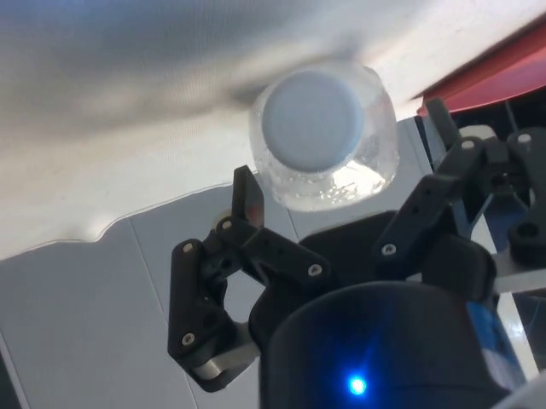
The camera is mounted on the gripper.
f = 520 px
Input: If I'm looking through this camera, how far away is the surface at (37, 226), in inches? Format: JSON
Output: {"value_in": 18.9}
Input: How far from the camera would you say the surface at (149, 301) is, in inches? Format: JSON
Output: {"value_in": 52.8}
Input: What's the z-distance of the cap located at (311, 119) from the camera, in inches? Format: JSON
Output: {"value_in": 6.4}
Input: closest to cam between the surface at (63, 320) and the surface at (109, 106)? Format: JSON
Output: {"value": "surface at (109, 106)"}
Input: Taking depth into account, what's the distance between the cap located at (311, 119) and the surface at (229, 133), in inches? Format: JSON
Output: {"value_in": 6.8}
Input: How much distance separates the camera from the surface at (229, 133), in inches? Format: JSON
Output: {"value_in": 13.0}
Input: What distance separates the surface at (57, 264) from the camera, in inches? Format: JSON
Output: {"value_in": 52.2}
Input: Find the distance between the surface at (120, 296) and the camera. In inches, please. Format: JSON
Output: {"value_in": 52.6}
